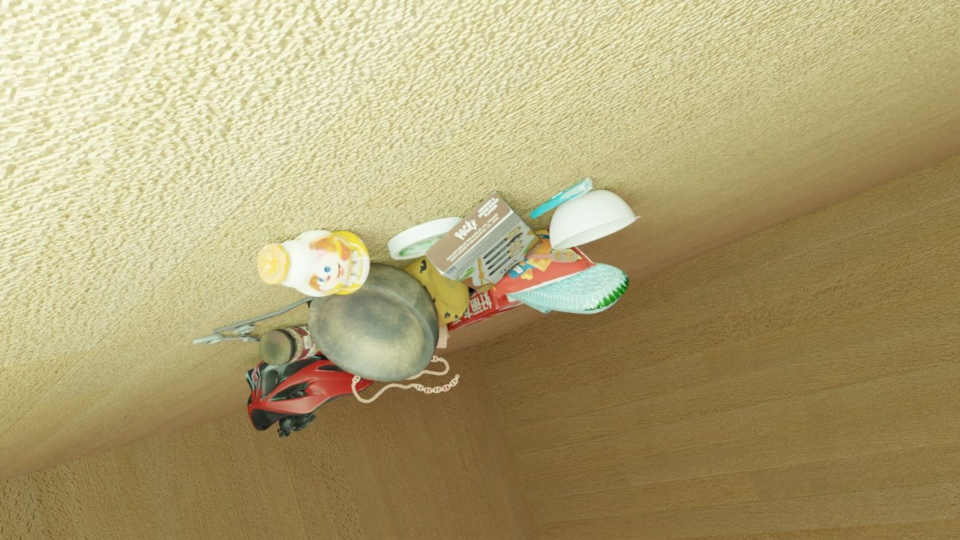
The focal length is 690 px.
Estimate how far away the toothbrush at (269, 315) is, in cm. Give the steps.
Edges: (214, 333), (311, 300)
True span across the line of sight ~ 14.2 cm
Span in pixels = sqrt((311 - 214)**2 + (333 - 300)**2) = 102 px
Distance = focal length * true span / span in pixels = 690 * 14.2 / 102 = 96.1 cm
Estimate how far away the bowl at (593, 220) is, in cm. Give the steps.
Edges: (549, 239), (628, 204)
True span across the line of sight ~ 11.3 cm
Span in pixels = sqrt((628 - 549)**2 + (239 - 204)**2) = 86 px
Distance = focal length * true span / span in pixels = 690 * 11.3 / 86 = 90.7 cm
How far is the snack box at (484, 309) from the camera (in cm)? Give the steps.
Edges: (448, 329), (520, 302)
True span across the line of sight ~ 14.1 cm
Span in pixels = sqrt((520 - 448)**2 + (329 - 302)**2) = 77 px
Distance = focal length * true span / span in pixels = 690 * 14.1 / 77 = 126.4 cm
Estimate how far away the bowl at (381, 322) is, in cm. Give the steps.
Edges: (307, 323), (438, 322)
True span across the line of sight ~ 16.4 cm
Span in pixels = sqrt((438 - 307)**2 + (323 - 322)**2) = 131 px
Distance = focal length * true span / span in pixels = 690 * 16.4 / 131 = 86.4 cm
